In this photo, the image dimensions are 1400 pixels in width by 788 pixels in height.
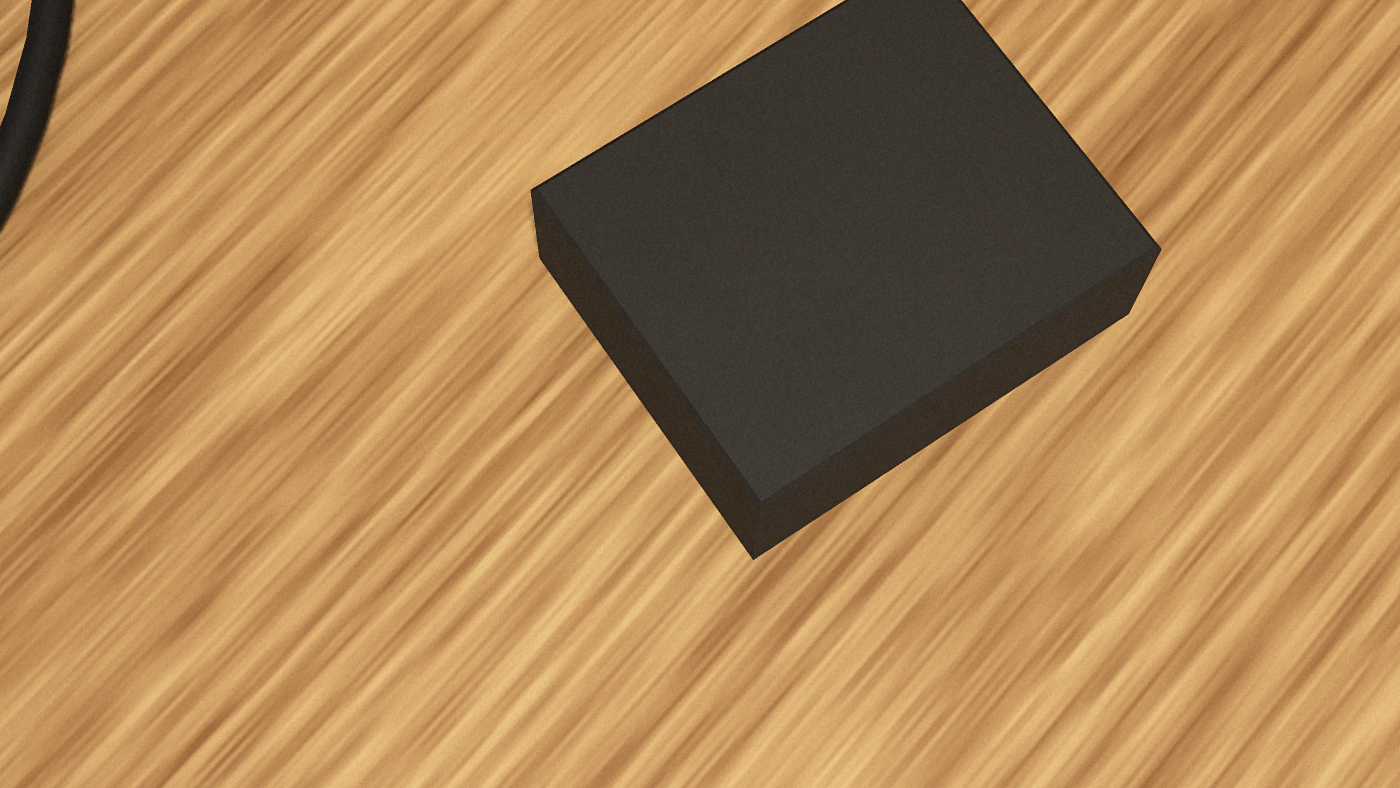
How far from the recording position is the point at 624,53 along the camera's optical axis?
37.4 centimetres

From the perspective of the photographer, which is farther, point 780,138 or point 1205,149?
point 1205,149

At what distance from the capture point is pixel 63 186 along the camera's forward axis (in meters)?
0.365

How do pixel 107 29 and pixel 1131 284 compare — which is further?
pixel 107 29

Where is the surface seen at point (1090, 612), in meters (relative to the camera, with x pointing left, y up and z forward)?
(-0.058, -0.032, 0.344)

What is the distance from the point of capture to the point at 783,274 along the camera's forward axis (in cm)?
33.2

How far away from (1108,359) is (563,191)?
8.9 cm

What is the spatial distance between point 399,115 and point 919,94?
0.085 metres

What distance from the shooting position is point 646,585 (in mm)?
344

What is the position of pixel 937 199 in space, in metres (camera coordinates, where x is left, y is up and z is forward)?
(-0.034, 0.028, 0.336)

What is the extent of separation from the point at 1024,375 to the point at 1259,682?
0.057 meters

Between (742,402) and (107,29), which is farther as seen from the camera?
(107,29)

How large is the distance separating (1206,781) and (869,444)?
70 mm

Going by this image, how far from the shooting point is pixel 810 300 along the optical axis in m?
0.331

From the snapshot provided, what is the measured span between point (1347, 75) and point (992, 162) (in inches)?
2.89

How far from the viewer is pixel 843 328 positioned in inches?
12.96

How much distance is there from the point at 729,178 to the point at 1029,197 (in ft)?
0.143

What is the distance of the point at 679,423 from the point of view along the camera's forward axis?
33.6cm

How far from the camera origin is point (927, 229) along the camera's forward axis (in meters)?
0.335

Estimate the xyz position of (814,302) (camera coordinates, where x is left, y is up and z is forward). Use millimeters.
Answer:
(-16, 13, 331)

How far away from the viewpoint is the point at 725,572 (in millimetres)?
345
